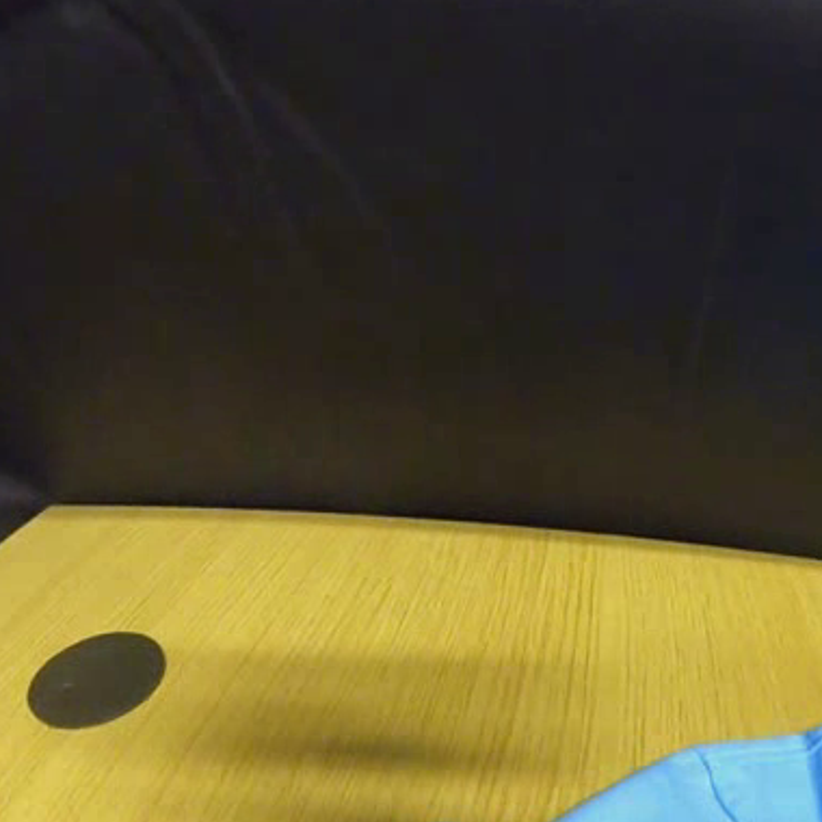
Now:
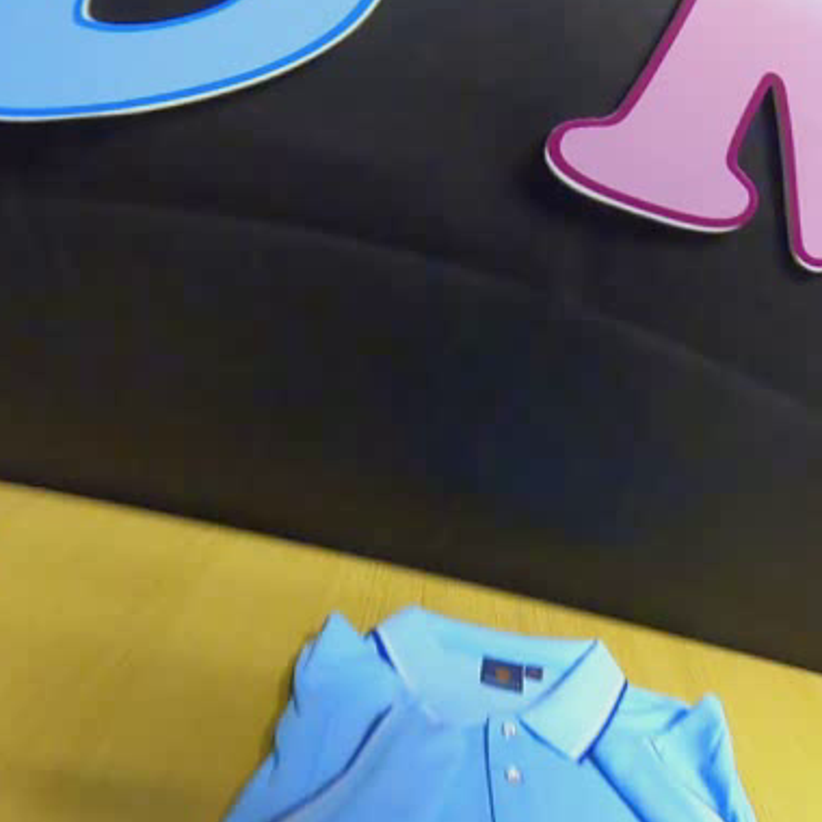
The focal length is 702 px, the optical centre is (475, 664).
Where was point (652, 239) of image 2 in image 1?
out of view
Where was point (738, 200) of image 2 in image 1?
out of view
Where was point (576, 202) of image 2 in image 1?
out of view
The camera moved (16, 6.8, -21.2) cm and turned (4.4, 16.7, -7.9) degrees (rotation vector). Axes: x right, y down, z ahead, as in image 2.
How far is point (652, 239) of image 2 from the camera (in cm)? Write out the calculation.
Same point in image 1: out of view, so can't triangulate
Depth ≈ 29.7 cm
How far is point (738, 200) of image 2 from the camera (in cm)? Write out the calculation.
Same point in image 1: out of view, so can't triangulate
Depth ≈ 27.1 cm
